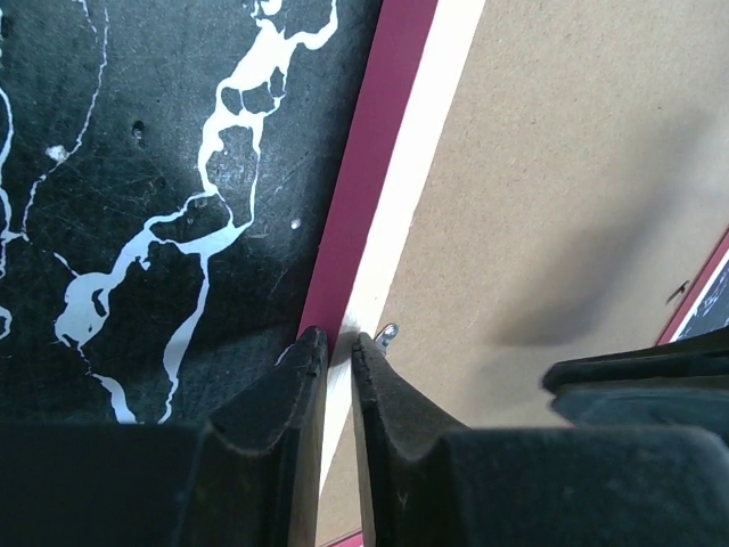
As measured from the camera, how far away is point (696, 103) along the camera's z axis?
0.726 feet

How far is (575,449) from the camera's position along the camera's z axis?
0.03 meters

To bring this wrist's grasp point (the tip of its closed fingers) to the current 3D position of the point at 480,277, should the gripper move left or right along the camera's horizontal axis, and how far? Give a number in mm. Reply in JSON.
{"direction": "right", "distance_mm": 52}

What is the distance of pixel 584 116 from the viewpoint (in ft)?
0.58

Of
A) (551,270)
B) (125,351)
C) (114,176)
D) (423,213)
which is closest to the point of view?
(114,176)

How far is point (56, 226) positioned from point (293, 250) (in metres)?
0.06

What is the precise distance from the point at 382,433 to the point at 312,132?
0.275ft

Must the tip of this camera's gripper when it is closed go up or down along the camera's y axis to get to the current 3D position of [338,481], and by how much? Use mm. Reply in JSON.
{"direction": "down", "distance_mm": 68}

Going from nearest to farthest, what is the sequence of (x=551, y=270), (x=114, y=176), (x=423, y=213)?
(x=114, y=176)
(x=423, y=213)
(x=551, y=270)

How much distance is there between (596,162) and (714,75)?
3.09 inches

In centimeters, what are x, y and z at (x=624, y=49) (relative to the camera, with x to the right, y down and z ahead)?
(8.9, -7.6, 17.0)

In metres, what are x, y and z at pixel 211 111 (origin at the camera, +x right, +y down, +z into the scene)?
(-0.035, -0.037, 0.110)

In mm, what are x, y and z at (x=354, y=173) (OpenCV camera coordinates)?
(-3, -27, 133)

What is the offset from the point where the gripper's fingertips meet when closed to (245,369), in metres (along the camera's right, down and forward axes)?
(-0.030, 0.012, 0.007)

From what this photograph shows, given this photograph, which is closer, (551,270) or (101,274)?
(101,274)

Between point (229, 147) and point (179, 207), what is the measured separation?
19mm

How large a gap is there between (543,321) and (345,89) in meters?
0.16

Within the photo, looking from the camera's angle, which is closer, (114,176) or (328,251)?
(114,176)

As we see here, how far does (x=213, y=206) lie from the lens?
12.2 cm

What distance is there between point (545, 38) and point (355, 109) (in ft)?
0.20

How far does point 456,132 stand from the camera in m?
0.14

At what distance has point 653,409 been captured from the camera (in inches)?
7.47

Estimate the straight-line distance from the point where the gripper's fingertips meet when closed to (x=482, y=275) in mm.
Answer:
68

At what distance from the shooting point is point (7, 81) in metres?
0.09

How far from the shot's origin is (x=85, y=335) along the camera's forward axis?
0.388 ft

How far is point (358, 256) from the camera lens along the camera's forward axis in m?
0.14

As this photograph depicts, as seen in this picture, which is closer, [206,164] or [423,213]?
[206,164]
